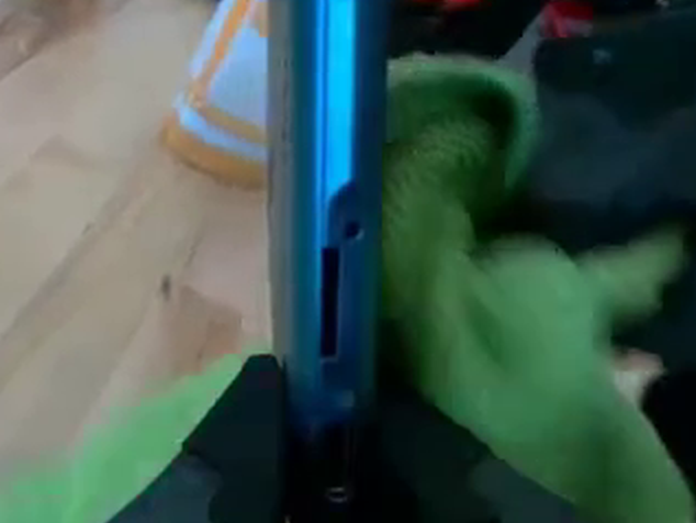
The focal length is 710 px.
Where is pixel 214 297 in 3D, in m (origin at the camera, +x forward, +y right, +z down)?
(0.367, -0.071, 0.019)

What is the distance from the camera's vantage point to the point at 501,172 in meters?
0.124

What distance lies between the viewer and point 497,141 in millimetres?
123

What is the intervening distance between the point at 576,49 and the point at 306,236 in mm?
82

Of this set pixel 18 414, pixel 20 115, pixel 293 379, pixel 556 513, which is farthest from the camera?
pixel 20 115

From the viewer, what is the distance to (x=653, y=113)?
0.132m

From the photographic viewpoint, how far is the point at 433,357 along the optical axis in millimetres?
111

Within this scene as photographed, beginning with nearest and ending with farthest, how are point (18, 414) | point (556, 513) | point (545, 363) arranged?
point (556, 513), point (545, 363), point (18, 414)

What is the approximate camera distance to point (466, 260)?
0.383ft

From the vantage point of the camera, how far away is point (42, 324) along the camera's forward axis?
0.976ft

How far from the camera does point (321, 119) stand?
3.07 inches

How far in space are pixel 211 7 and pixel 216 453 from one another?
61.0cm

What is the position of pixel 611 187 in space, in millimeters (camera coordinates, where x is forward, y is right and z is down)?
(127, 44, -12)

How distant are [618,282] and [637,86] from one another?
35 millimetres

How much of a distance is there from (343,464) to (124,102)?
0.412m

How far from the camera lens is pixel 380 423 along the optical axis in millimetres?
83

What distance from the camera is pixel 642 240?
0.133 meters

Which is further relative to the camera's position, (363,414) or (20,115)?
(20,115)

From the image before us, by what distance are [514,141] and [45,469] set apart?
0.216 metres

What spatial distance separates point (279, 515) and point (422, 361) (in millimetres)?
53

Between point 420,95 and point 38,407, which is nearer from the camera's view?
point 420,95

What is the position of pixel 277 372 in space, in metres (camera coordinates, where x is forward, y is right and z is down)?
(0.099, -0.010, 0.015)
